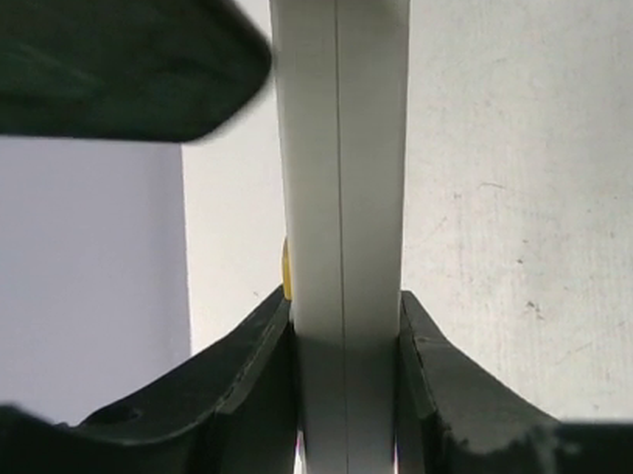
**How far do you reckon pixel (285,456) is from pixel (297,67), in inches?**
3 in.

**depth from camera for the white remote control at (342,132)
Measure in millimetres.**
94 mm.

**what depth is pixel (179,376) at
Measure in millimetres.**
92 mm.

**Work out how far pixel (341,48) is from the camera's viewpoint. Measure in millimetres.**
88 mm.

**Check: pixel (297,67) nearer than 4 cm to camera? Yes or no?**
No.

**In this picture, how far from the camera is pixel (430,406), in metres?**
0.08 m.

